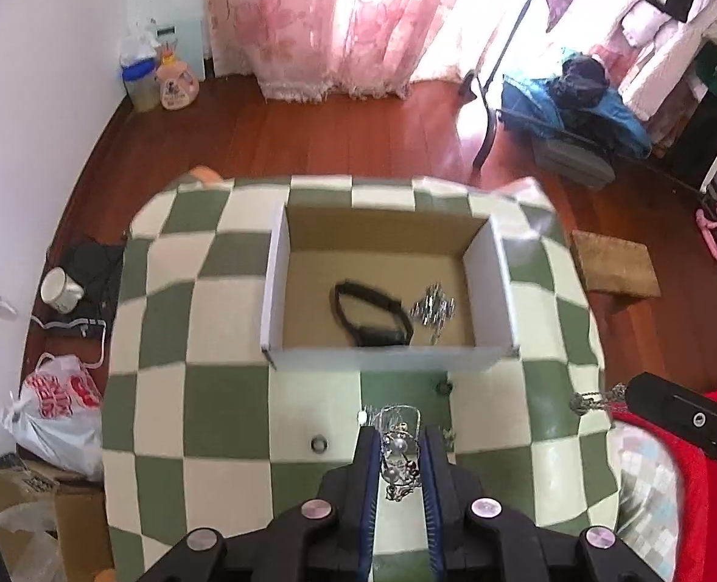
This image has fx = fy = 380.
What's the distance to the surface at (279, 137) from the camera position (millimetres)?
Roughly 1087 millimetres.

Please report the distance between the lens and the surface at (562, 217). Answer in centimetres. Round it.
It's 107 centimetres away.

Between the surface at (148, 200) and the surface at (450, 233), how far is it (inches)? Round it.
Roughly 38 inches in a straight line.

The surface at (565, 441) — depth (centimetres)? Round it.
Somewhere near 29 centimetres.

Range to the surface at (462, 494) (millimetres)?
Estimated at 80 millimetres.

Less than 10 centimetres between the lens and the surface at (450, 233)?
no

